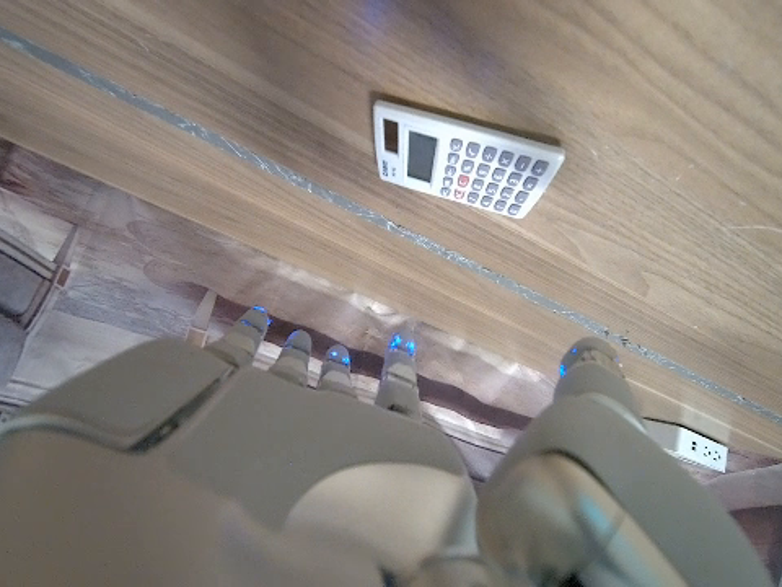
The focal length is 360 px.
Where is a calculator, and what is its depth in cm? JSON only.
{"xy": [453, 160], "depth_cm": 17.5}
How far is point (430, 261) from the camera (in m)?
0.33
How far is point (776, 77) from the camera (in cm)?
10.8
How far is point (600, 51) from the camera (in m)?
0.12
